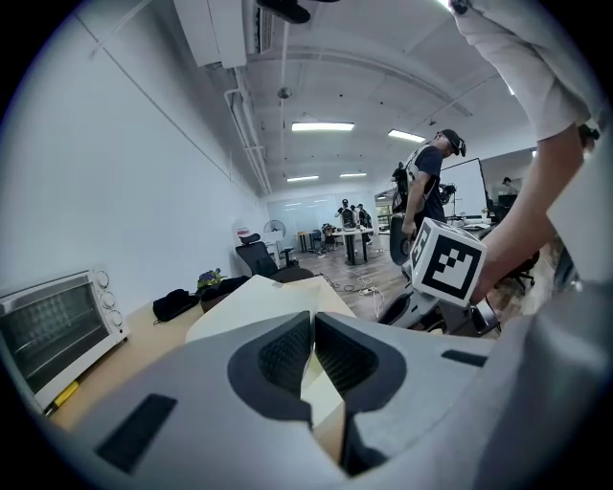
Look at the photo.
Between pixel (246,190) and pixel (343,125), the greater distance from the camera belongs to pixel (246,190).
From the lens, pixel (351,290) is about 1.98 meters away.
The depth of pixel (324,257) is 4.17 meters.
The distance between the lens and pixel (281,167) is 4.85 meters.
